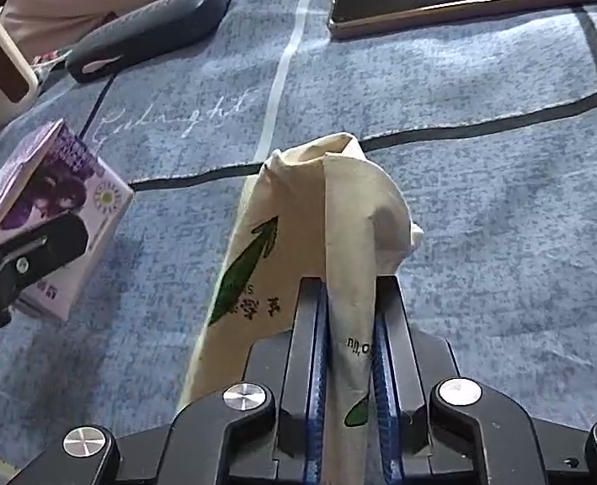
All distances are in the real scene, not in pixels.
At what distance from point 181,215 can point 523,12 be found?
195 millimetres

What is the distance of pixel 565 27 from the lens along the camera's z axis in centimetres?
19.1

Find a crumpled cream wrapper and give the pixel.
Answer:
(327, 247)

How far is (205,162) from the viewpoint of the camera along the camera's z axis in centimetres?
25.3

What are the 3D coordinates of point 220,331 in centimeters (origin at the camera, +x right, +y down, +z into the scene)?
(-2.1, 2.4, 14.0)

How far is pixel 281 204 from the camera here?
0.432ft

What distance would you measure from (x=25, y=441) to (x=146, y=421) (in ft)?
0.235

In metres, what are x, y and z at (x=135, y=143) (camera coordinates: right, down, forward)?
(-0.095, -0.055, 0.286)

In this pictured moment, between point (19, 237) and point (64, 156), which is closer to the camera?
point (19, 237)

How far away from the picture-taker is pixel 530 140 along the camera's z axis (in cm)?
17.4

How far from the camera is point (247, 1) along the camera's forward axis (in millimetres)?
318

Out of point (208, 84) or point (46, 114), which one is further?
point (46, 114)

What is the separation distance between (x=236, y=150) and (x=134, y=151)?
73 mm

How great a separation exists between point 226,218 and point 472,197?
0.105 meters

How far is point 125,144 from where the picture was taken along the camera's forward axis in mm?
289

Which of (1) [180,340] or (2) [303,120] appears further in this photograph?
(2) [303,120]

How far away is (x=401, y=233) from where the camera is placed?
12.1 cm

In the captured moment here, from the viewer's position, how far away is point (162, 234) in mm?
236
